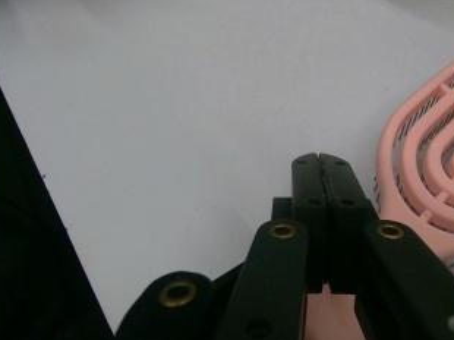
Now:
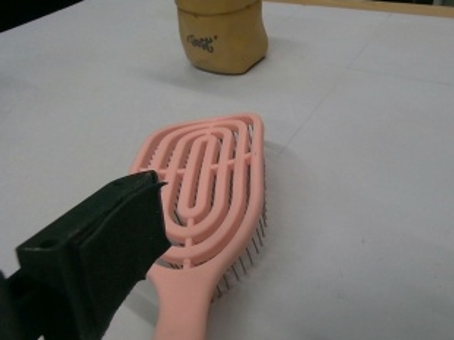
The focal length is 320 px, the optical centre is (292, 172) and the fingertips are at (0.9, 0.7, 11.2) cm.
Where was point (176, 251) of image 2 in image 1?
[421, 191]
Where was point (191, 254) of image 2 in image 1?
[437, 210]
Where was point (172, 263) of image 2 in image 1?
[408, 200]
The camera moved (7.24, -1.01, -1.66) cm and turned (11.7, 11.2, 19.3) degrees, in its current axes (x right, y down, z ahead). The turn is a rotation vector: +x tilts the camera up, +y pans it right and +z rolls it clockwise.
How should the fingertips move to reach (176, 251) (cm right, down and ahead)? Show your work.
Same point in image 1: (421, 191)
Lens distortion: small
Corrected for the turn = (421, 191) rotated by (-11.7, -11.2, -19.3) degrees = (365, 222)
Parallax in x = 365 − 176 = 189 px
Pixels from centre = 365 − 292 = 73 px
Depth = (focal length × move right − pixels from centre × move ahead) / parallax = (320 × 7.24 − 73 × (-1.66)) / 189 = (2316.8 − (-121.18)) / 189 = 2437.98 / 189 = 12.9 cm
Right of the camera = (x − centre x) × depth / focal length = (176 − 292) × 12.9 / 320 = -4.7 cm
Down from the camera = (y − centre y) × depth / focal length = (251 − 172) × 12.9 / 320 = 3.2 cm
Offset = (right, down, depth) − fingertips = (-4.7, 3.2, 12.9) − (0.9, 0.7, 11.2) = (-5.6, 2.5, 1.7) cm
Between the fingers? no
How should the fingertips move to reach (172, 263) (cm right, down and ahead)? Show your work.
Same point in image 1: (408, 200)
Lens distortion: small
Corrected for the turn = (408, 200) rotated by (-11.7, -11.2, -19.3) degrees = (358, 234)
Parallax in x = 358 − 172 = 186 px
Pixels from centre = 358 − 292 = 66 px
Depth = (focal length × move right − pixels from centre × move ahead) / parallax = (320 × 7.24 − 66 × (-1.66)) / 186 = (2316.8 − (-109.56)) / 186 = 2426.36 / 186 = 13.0 cm
Right of the camera = (x − centre x) × depth / focal length = (172 − 292) × 13.0 / 320 = -4.9 cm
Down from the camera = (y − centre y) × depth / focal length = (263 − 172) × 13.0 / 320 = 3.7 cm
Offset = (right, down, depth) − fingertips = (-4.9, 3.7, 13.0) − (0.9, 0.7, 11.2) = (-5.8, 3.0, 1.8) cm
Between the fingers? no
